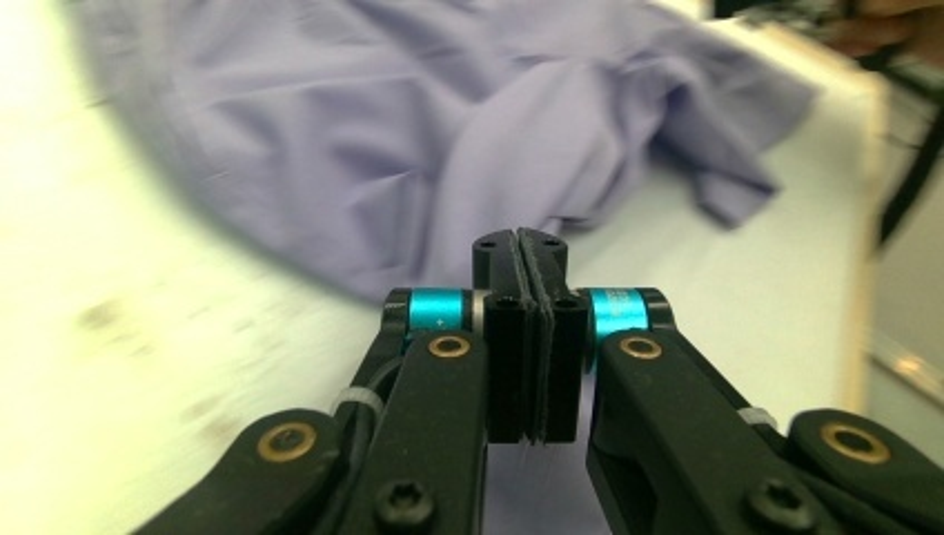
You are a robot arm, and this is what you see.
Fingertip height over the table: 1.9 inches
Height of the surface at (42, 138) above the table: 0.0 inches
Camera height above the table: 5.4 inches
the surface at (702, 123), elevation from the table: 0.8 inches
